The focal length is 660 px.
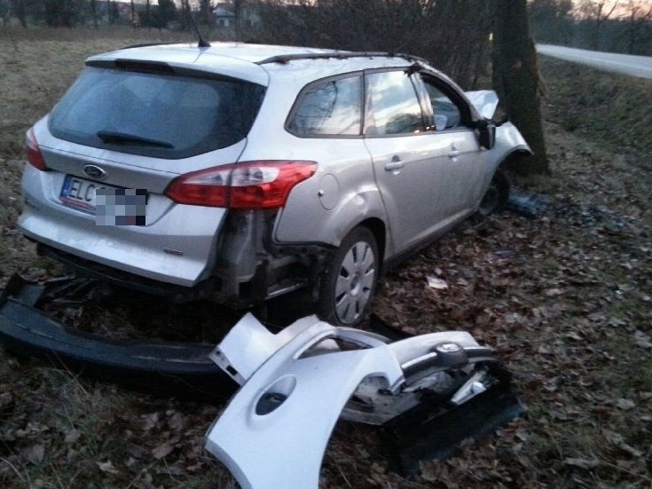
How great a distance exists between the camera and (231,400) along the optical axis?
9.40 ft

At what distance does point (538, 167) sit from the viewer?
8687 mm

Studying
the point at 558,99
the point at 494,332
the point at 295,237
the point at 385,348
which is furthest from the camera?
the point at 558,99

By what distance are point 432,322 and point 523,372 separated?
827mm

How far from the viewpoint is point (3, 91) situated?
13.0m

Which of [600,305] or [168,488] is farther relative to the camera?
[600,305]

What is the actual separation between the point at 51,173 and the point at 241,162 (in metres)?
1.23

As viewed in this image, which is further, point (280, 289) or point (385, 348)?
point (280, 289)

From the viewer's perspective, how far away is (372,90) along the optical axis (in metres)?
4.43

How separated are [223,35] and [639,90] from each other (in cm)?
1216

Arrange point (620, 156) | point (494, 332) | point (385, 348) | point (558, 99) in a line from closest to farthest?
point (385, 348) < point (494, 332) < point (620, 156) < point (558, 99)

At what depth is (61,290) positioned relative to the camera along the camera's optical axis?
407 centimetres

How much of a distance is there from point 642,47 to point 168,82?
4266 cm

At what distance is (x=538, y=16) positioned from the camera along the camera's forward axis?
2084cm

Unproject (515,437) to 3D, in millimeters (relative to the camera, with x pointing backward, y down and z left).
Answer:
(-3414, 991, -977)

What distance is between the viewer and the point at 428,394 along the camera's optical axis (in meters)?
3.35

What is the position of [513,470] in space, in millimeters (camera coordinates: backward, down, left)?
(-3196, 1089, -901)

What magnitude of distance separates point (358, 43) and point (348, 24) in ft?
1.41

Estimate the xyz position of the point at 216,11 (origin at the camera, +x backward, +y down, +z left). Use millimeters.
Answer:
(-25083, -8893, 4210)

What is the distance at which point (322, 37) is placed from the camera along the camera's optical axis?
12282 millimetres

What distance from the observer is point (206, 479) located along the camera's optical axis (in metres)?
3.01

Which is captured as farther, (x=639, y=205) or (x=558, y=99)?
(x=558, y=99)

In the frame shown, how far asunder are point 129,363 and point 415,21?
10105mm
